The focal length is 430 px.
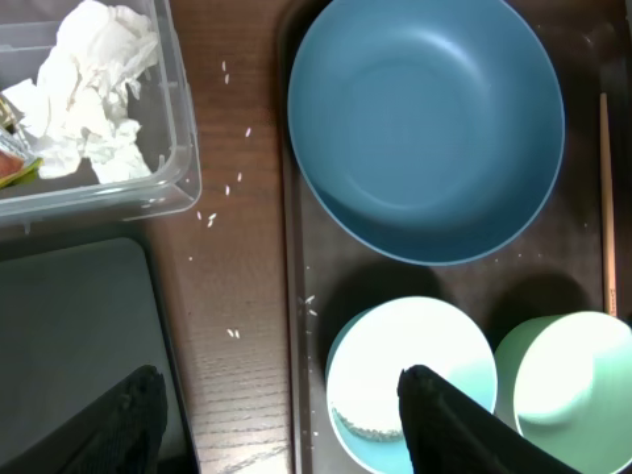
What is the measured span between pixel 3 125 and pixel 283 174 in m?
0.183

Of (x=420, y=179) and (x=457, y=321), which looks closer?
(x=457, y=321)

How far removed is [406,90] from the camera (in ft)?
1.113

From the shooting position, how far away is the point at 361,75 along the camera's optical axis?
32.9cm

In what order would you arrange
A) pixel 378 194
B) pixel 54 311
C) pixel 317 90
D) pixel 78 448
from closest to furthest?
pixel 78 448 → pixel 54 311 → pixel 317 90 → pixel 378 194

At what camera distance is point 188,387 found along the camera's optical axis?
29.4cm

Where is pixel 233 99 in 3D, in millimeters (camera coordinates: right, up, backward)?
(-61, 101, -310)

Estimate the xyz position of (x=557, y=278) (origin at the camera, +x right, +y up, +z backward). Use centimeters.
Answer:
(19.9, -3.4, -37.0)

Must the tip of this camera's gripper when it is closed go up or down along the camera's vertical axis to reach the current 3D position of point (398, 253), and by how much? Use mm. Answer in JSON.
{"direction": "up", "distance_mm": 23}

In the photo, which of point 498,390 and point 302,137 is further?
point 498,390

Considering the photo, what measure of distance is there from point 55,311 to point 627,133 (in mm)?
481

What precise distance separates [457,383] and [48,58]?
36.7cm

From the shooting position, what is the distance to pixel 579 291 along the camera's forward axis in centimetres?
37.4

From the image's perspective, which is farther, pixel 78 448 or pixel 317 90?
pixel 317 90

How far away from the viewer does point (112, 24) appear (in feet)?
0.793

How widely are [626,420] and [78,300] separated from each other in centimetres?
41.1

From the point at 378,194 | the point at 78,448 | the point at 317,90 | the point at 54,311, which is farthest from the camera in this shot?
the point at 378,194

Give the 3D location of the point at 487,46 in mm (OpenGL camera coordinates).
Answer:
(126, 140, -325)

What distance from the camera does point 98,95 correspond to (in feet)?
0.794

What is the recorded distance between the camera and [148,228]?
11.44 inches

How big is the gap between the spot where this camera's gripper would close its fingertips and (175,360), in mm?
223

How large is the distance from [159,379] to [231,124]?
0.247 metres

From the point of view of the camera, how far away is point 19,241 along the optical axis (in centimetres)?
26.7

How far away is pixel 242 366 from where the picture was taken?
0.304 meters

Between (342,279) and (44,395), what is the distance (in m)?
0.221

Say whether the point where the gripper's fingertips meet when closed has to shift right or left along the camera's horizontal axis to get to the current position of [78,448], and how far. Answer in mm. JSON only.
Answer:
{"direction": "left", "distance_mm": 24}

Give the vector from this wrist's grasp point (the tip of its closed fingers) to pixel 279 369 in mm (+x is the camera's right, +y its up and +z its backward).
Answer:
(-18, -63, -216)
